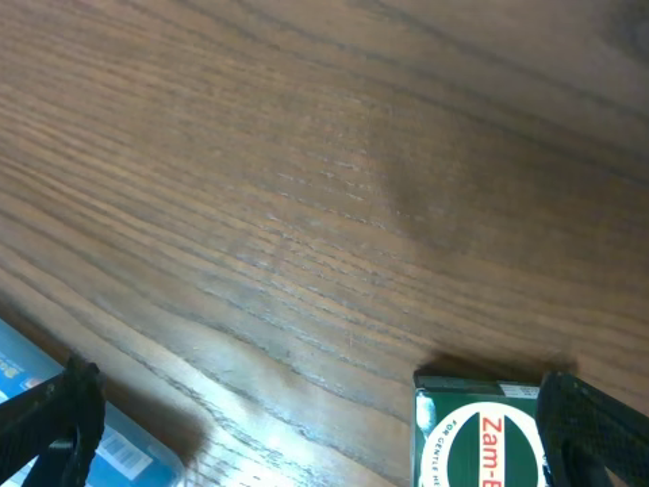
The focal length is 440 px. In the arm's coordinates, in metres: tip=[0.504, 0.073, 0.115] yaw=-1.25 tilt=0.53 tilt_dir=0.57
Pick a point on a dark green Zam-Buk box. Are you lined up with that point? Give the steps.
Dark green Zam-Buk box: at (477, 445)
Going straight down, the gripper lands at: (356, 331)
Gap right in the image ~ 0.051 m
Gap up in the image ~ -0.042 m
Image right, in the arm's axes = (cos(yaw), sin(yaw)) = (cos(-1.25), sin(-1.25)) = (0.315, -0.949)
Image up, in the arm's axes = (-sin(yaw), cos(yaw)) = (0.949, 0.315)
Move = gap right * image right + gap up * image up = 0.051 * (0.315, -0.949) + (-0.042) * (0.949, 0.315) = (-0.024, -0.062) m
New position = tip + move = (0.504, 0.073) + (-0.024, -0.062) = (0.480, 0.011) m
Distance to move = sqrt((-0.024)**2 + (-0.062)**2) = 0.066 m
Lined up (within 0.02 m)? 0.066 >= 0.02, so no
